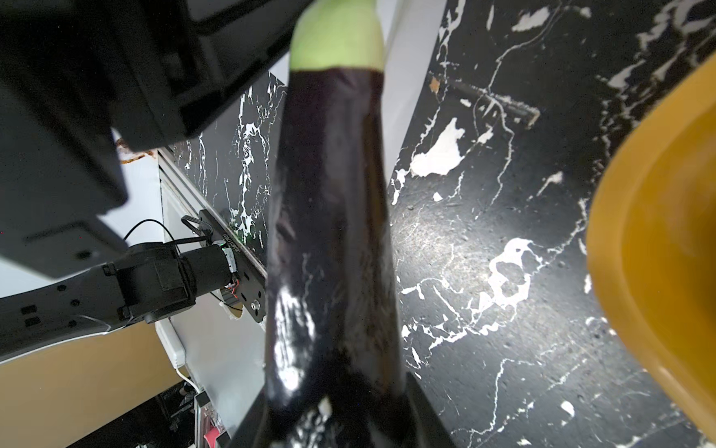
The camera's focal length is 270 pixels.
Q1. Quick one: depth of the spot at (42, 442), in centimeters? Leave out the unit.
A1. 72.6

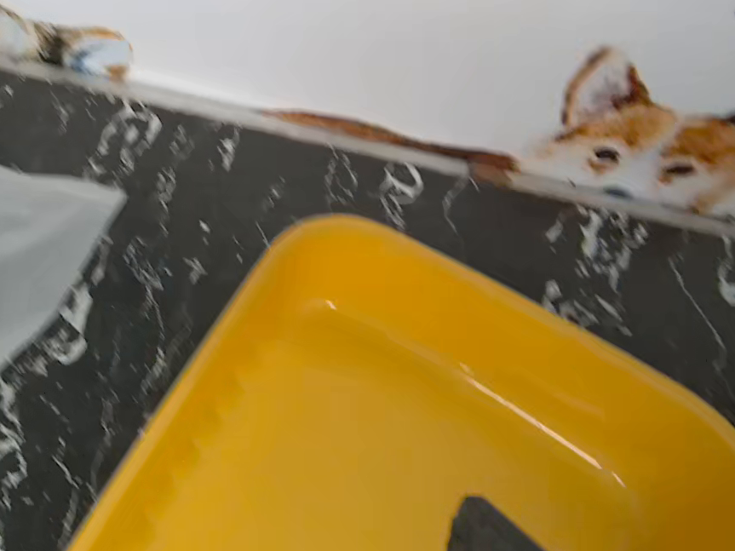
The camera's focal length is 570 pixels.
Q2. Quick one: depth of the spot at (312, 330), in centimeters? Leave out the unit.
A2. 37.9

